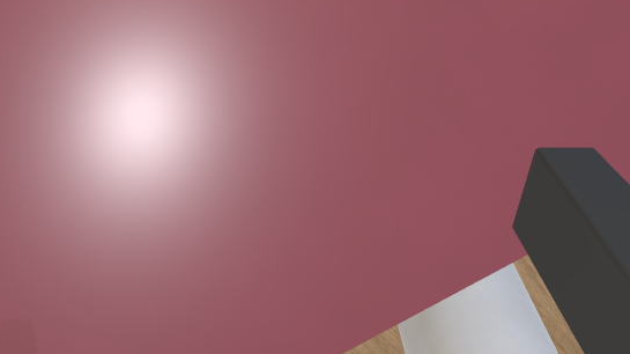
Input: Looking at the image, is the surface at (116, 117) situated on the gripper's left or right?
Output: left
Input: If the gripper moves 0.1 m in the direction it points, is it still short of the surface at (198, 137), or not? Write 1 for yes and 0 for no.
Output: 0
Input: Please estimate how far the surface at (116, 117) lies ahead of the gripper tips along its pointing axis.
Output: 0.079 m
